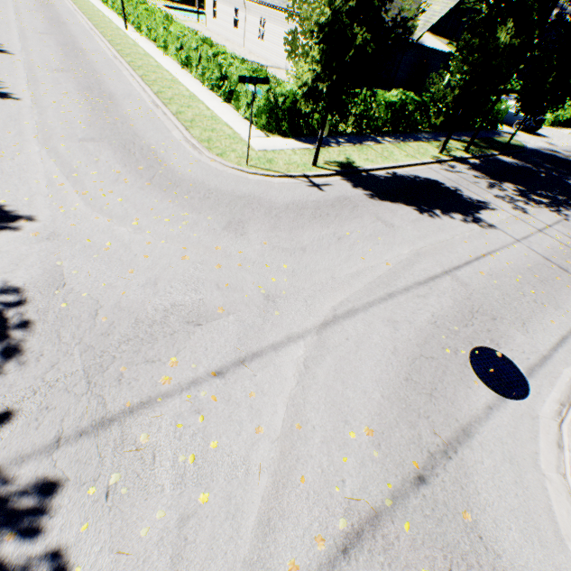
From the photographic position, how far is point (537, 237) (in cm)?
1002

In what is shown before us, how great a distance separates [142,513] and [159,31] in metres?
26.4

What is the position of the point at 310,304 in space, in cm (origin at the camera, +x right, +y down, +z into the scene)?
(52, 39, 594)

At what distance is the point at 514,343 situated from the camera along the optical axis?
20.5 feet

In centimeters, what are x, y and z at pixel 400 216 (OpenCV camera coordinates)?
(370, -221, 933)

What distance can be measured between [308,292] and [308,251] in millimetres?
1423

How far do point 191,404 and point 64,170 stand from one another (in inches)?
297

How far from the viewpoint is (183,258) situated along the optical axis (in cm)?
620

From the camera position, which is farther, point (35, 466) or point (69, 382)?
point (69, 382)

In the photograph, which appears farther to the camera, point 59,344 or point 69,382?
point 59,344

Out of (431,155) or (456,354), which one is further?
(431,155)

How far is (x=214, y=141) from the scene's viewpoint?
34.9ft

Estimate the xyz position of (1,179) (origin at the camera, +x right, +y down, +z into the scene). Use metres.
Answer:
(-6.86, -2.54, 6.96)

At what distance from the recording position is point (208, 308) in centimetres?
541

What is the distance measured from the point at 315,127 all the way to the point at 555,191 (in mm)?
11950

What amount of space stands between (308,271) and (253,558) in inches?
193

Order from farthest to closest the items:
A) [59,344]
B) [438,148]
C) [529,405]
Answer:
[438,148]
[529,405]
[59,344]

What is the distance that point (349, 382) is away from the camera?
15.9 ft

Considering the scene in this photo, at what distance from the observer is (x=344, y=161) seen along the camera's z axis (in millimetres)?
11568

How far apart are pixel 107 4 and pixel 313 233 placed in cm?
3832

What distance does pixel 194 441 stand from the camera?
3.84 meters

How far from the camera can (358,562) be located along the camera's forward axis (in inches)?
130

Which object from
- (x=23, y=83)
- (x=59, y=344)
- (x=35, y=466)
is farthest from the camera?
(x=23, y=83)
